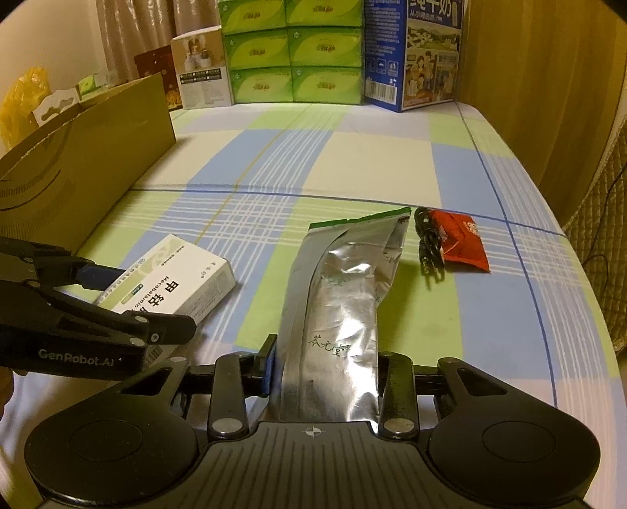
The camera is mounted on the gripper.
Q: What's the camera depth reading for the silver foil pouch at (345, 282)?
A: 10.8cm
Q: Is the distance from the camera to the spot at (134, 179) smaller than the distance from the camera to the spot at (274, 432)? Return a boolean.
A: false
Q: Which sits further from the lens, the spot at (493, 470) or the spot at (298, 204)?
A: the spot at (298, 204)
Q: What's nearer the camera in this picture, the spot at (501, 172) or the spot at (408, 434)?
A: the spot at (408, 434)
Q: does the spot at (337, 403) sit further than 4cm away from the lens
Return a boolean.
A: true
